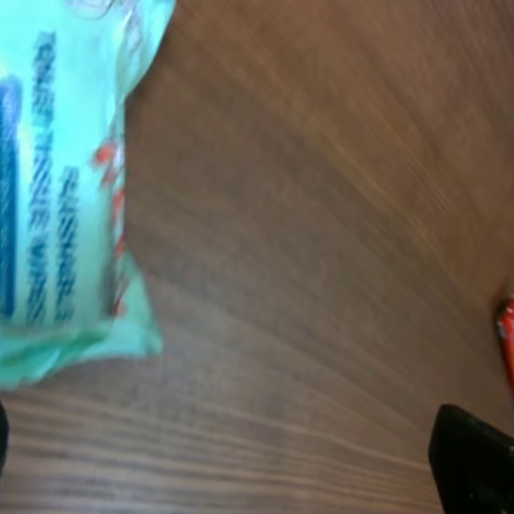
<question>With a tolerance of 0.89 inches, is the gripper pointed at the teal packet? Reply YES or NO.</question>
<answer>NO</answer>
